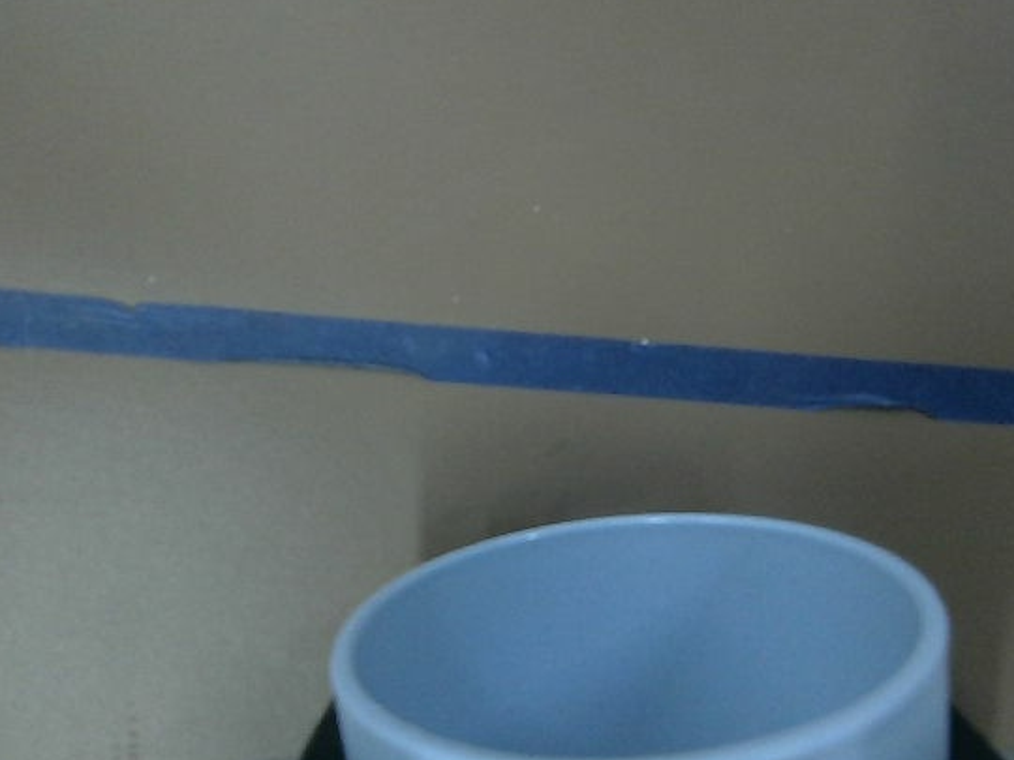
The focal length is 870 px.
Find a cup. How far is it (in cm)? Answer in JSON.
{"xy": [637, 663], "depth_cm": 15.3}
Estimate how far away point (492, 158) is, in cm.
15.5
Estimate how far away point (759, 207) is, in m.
0.16
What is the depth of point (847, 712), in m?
0.11
